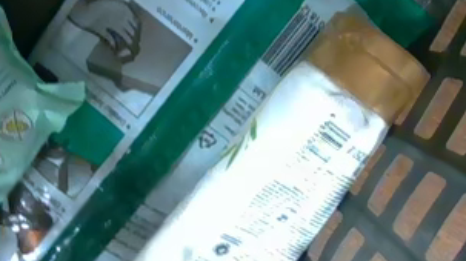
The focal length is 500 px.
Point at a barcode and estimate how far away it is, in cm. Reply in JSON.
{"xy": [303, 28], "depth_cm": 22.5}
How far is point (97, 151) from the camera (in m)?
0.222
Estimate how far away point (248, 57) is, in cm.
22.5
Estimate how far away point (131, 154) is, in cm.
22.4
